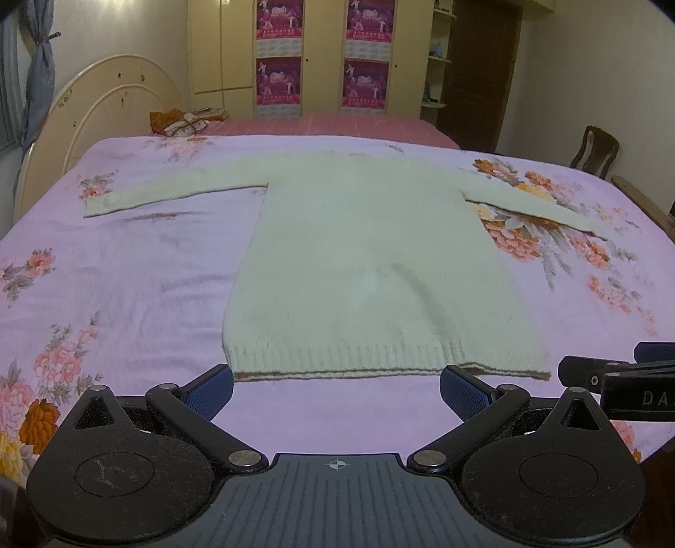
viewer distance to point x=447, y=142	1696 mm.
camera range to point x=265, y=219	435 mm.
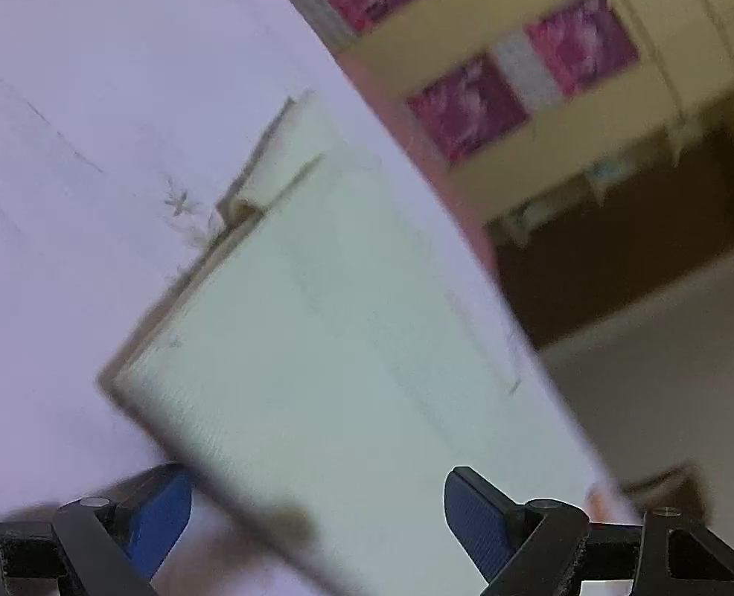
viewer distance to point x=493, y=192	2644 mm.
camera range to point x=713, y=259	3215 mm.
